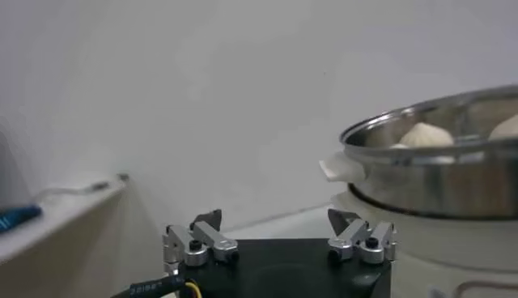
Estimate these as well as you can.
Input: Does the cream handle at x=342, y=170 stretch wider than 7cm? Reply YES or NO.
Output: NO
